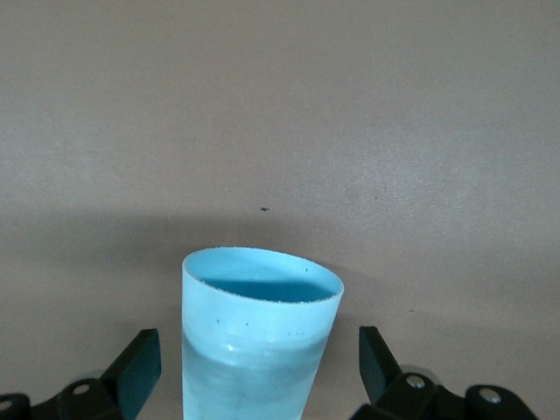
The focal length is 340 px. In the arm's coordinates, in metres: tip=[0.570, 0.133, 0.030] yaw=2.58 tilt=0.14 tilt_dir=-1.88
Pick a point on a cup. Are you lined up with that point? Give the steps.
Cup: at (257, 342)
Going straight down, the gripper lands at: (259, 334)
Error right in the picture ≈ 0.002 m
Error up in the picture ≈ 0.010 m, after correcting for the viewing angle (in raw pixels, the point is below the landing spot)
Picture right, in the arm's axes = (cos(yaw), sin(yaw)) = (cos(2.58), sin(2.58)) = (-0.846, 0.533)
Picture up, in the arm's axes = (-sin(yaw), cos(yaw)) = (-0.533, -0.846)
Move = error right × picture right + error up × picture up = 0.002 × (-0.846, 0.533) + 0.010 × (-0.533, -0.846) = (-0.007, -0.007) m
New position = tip + move = (0.570, 0.133) + (-0.007, -0.007) = (0.563, 0.126) m
Length of the move = √((-0.007)² + (-0.007)²) = 0.010 m
Lined up (within 0.02 m)? 0.010 < 0.02, so yes
